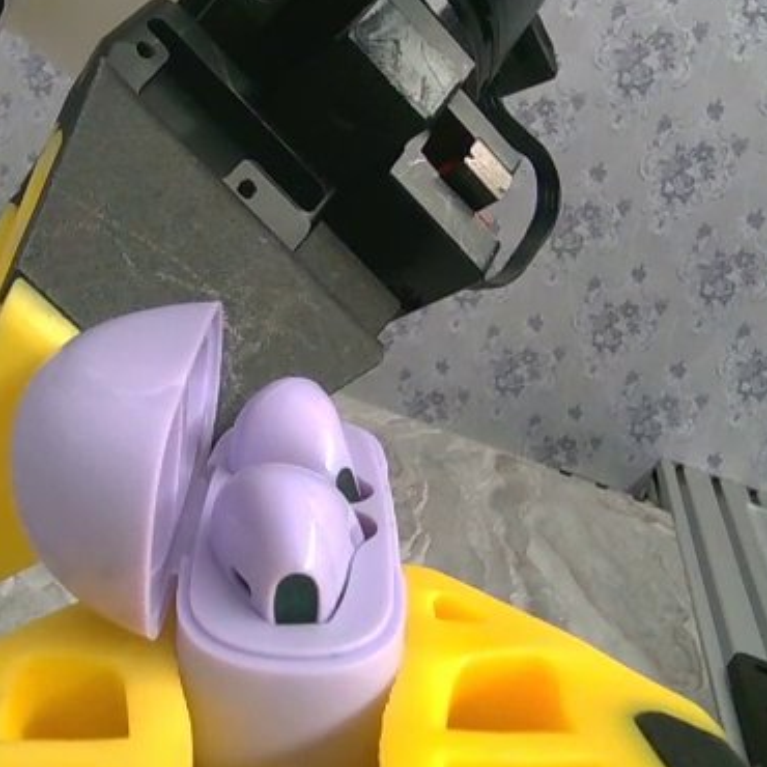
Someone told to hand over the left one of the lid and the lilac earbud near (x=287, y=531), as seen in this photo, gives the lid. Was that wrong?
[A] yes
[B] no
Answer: B
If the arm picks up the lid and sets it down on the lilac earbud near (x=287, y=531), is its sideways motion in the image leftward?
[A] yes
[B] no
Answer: B
